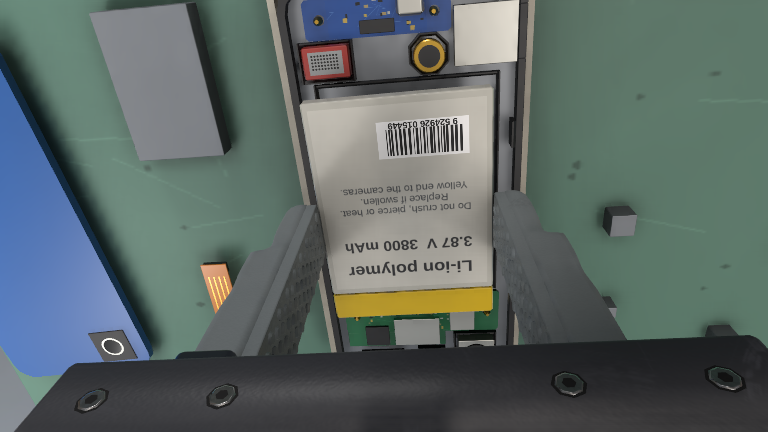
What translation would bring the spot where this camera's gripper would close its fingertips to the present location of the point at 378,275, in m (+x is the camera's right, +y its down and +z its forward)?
(-0.010, 0.019, 0.007)

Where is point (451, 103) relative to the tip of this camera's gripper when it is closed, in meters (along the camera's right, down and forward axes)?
(0.012, -0.036, -0.022)

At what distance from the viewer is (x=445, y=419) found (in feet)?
0.21

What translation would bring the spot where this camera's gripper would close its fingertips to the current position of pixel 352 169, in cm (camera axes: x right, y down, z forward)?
(-1.8, -1.8, -1.1)

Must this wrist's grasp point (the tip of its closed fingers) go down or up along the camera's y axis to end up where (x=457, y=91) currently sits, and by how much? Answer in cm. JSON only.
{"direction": "up", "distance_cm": 3.9}

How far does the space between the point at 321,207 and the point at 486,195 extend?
0.05 meters

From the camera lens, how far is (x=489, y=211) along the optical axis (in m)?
0.16

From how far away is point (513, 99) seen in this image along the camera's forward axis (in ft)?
0.52

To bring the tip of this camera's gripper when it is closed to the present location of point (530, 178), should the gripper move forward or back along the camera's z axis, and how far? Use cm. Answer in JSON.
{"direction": "forward", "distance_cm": 3.4}

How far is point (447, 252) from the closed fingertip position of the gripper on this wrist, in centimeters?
1.7

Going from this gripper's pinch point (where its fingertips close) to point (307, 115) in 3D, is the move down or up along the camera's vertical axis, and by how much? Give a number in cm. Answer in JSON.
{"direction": "up", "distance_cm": 3.3}

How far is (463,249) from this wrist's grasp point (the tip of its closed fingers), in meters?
0.02

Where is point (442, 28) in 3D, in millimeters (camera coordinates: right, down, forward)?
(18, -58, 149)

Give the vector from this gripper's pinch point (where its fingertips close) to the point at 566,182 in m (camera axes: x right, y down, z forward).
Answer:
(0.068, -0.017, 0.034)

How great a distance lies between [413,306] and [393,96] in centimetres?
7.7

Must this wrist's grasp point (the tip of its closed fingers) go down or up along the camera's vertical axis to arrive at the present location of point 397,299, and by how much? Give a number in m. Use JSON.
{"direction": "down", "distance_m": 0.028}

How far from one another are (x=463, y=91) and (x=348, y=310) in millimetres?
89

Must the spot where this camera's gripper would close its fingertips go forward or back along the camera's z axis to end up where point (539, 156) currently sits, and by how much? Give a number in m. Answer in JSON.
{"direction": "forward", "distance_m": 0.030}

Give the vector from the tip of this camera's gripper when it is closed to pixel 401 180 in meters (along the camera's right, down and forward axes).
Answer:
(-0.002, -0.014, -0.010)

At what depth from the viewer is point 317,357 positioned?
7.7 centimetres
